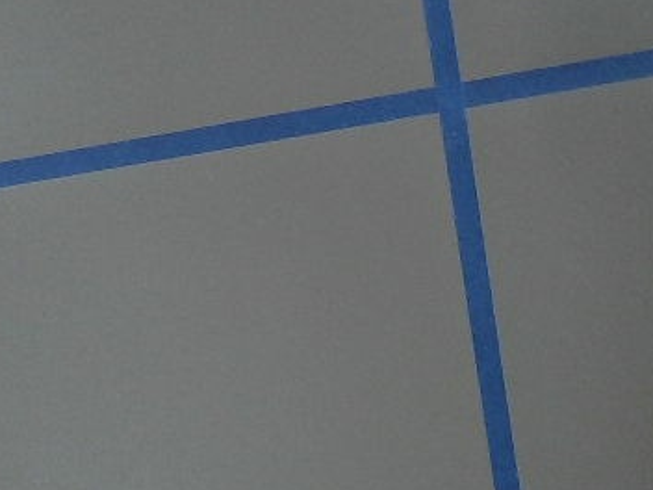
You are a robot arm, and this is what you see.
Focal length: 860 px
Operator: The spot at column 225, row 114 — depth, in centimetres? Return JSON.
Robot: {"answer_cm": 34.3}
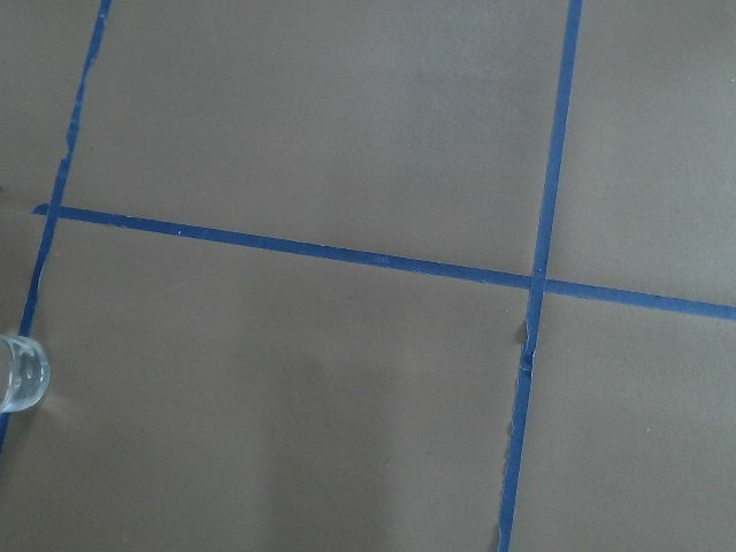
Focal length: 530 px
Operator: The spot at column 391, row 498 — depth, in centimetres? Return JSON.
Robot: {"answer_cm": 39.7}
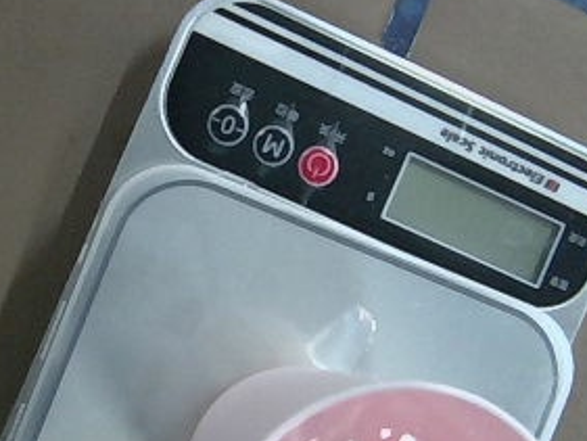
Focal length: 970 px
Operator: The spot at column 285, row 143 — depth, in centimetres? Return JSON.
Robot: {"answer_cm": 28.5}
